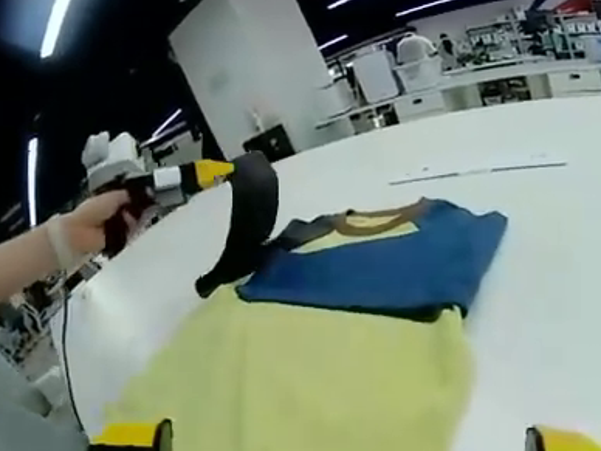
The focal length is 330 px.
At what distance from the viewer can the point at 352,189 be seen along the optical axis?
603 mm

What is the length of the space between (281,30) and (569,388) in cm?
351.3

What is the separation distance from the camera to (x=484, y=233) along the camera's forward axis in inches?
10.94

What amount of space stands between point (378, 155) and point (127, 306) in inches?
26.32

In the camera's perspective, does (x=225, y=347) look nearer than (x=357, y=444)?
No

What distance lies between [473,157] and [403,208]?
20.3 cm

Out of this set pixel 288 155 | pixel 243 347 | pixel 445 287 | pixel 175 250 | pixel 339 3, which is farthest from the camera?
pixel 339 3

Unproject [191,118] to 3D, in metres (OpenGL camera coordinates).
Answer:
(-1.264, 1.247, -3.474)

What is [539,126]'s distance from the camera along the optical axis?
0.521 meters

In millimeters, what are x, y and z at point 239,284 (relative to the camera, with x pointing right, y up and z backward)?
(-83, -77, -429)

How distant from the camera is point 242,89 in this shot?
2919mm

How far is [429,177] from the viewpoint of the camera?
487 mm

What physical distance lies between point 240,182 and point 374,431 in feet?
0.977

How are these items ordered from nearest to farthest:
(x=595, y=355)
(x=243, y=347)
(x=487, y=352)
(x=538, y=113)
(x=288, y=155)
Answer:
(x=595, y=355) → (x=487, y=352) → (x=243, y=347) → (x=538, y=113) → (x=288, y=155)

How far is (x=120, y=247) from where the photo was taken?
0.358 metres

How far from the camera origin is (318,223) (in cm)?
48.9

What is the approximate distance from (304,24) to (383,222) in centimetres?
353.8

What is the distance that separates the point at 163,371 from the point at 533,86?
5047 mm

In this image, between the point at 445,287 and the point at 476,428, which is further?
the point at 445,287

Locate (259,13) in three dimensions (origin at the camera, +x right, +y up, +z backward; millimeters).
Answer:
(-471, 2111, -2724)

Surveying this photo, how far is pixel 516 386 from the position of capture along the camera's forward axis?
5.38 inches

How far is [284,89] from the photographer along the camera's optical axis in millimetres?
2875

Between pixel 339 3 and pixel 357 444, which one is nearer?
pixel 357 444
